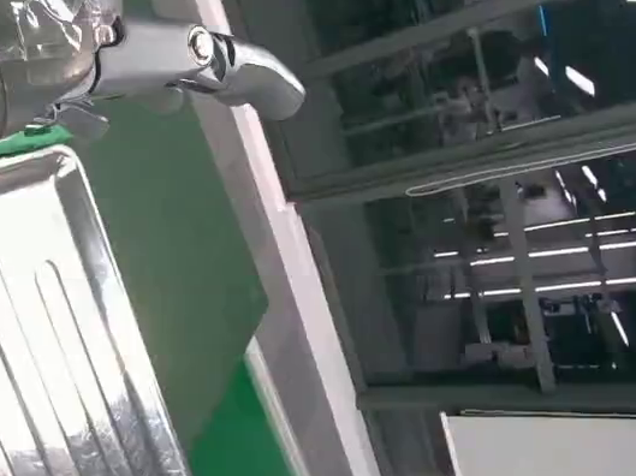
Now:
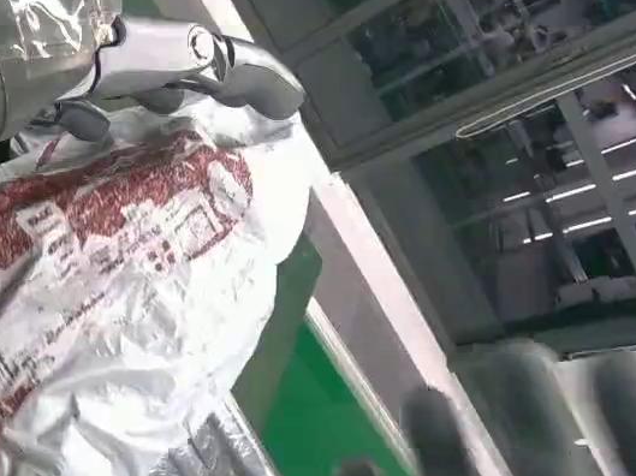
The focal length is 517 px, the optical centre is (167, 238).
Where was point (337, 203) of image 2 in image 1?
[286, 232]
